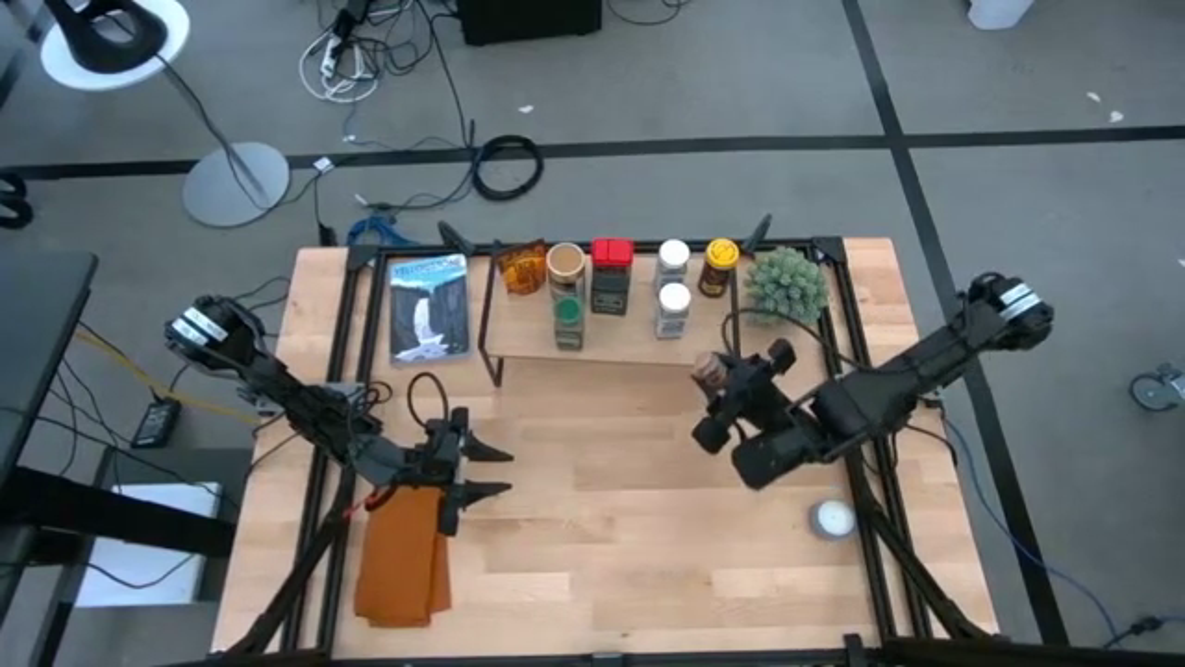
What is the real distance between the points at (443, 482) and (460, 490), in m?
0.031
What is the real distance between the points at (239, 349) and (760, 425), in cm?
66.9
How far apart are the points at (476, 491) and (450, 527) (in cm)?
6.2
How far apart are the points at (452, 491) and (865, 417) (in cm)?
55.2
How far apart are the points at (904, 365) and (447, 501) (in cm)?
61.1
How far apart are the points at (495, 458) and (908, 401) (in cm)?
62.7
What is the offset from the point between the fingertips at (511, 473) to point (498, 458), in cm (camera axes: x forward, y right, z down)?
1.2, -2.2, -2.0
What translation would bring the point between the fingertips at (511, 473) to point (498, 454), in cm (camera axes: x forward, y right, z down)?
0.5, -2.0, -2.7
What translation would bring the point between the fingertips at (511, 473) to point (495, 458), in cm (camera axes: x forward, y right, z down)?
1.4, -2.7, -2.0
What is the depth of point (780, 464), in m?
0.678
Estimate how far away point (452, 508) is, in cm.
81.4
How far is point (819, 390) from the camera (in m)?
0.701
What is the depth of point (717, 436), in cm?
79.4
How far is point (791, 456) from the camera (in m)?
0.691
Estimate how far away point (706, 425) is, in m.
0.789
